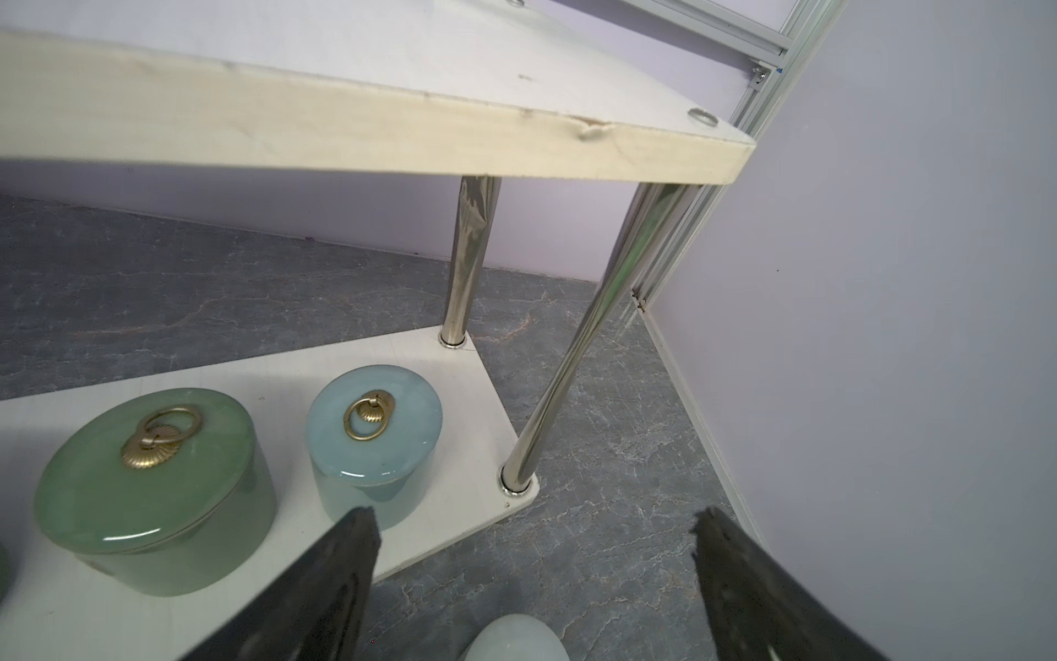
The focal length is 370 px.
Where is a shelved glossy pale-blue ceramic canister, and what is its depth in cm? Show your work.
Position in the image: (376, 416)
Endpoints: (307, 432), (432, 455)
Size in pixels = sqrt((432 - 307)**2 + (455 - 432)**2) = 127 px
True size ~ 7.4 cm
Distance from the camera = focal length * true size / size in pixels = 370 * 7.4 / 127 = 21.6 cm
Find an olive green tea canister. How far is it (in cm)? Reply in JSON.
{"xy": [156, 492], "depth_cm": 17.5}
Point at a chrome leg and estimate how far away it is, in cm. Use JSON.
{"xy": [662, 200], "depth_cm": 14.8}
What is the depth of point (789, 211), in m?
0.475
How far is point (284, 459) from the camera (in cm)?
28.5
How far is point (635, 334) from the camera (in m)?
0.646
